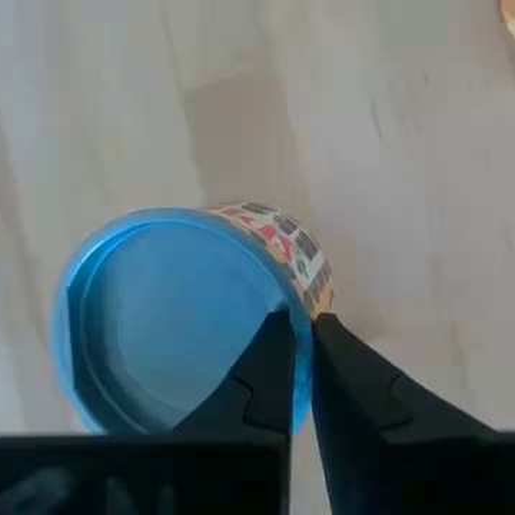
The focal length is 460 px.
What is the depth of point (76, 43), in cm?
22.2
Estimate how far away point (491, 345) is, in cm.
19.1
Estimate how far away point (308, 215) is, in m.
0.203
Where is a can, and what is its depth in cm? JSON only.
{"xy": [176, 279], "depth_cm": 11.2}
